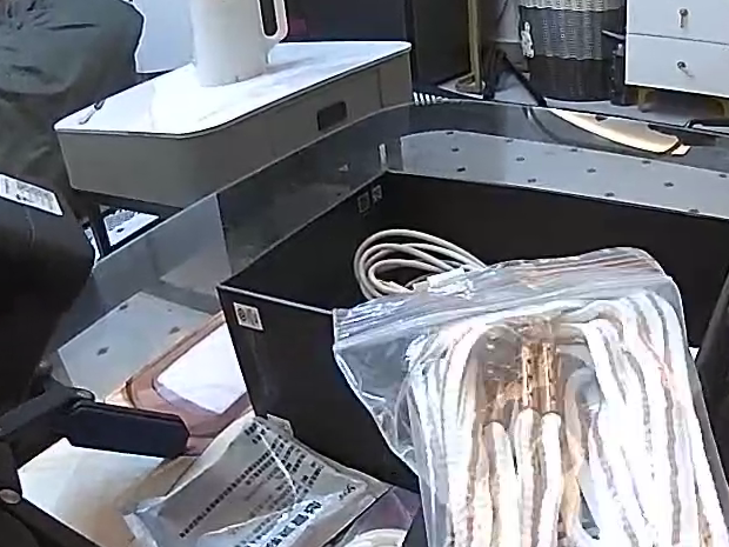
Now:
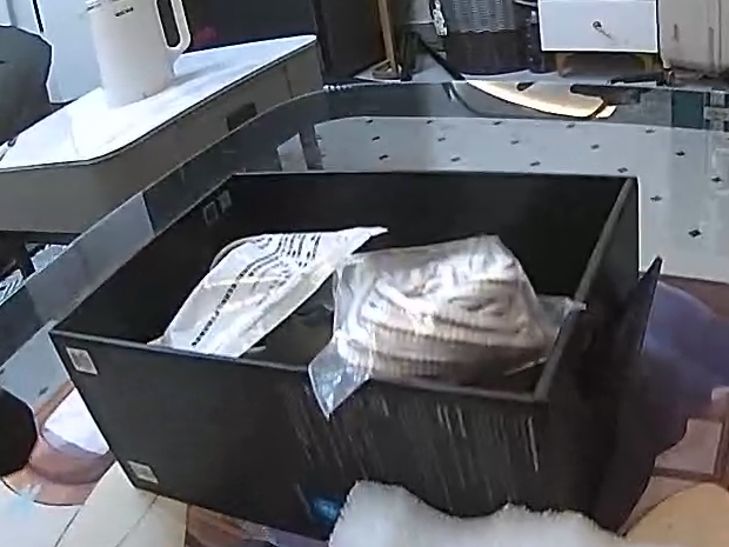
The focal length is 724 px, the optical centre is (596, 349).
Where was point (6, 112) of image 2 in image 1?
[92, 75]
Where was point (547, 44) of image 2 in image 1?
[630, 77]
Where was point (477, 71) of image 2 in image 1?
[559, 96]
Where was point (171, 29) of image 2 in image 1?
[269, 18]
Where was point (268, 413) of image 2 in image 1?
hidden
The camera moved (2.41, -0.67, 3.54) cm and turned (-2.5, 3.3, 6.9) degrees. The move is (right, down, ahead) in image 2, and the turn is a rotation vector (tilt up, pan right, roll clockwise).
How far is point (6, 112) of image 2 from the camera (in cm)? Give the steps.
Match in image 1: (92, 75)
Lens distortion: too large to triangulate
Depth ≈ 129.4 cm
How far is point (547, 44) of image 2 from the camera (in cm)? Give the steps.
Match in image 1: (630, 77)
Lens distortion: too large to triangulate
Depth ≈ 195.6 cm
